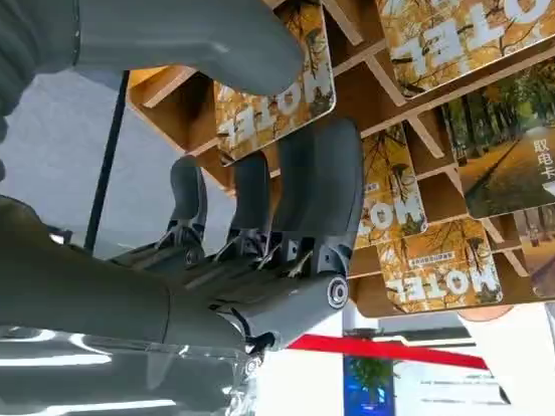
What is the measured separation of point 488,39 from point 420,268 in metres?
0.12

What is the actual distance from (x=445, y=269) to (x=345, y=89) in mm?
90

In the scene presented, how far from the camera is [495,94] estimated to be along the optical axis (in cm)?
13.6

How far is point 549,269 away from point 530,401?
22.25 inches

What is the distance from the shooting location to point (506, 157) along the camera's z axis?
134 millimetres

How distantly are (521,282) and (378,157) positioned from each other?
8.8 centimetres

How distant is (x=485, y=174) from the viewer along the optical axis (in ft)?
0.46

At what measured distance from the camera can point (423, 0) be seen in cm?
11.1

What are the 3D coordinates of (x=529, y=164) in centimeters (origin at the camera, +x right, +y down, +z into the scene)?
(7.8, -1.3, 13.0)

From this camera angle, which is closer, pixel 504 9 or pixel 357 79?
pixel 504 9

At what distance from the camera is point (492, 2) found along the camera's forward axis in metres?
0.10

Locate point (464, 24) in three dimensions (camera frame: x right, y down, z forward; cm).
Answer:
(4.6, -4.5, 10.4)

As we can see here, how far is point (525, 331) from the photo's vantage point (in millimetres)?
570

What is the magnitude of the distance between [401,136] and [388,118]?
2.0cm

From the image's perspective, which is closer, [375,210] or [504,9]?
[504,9]

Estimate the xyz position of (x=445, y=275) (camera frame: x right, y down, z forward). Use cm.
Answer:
(7.4, 3.0, 18.8)

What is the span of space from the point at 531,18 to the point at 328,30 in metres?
0.06

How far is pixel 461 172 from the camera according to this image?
0.14 m

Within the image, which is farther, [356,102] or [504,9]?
[356,102]

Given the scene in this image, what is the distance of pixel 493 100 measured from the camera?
0.448 feet

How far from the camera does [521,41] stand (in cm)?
9.5
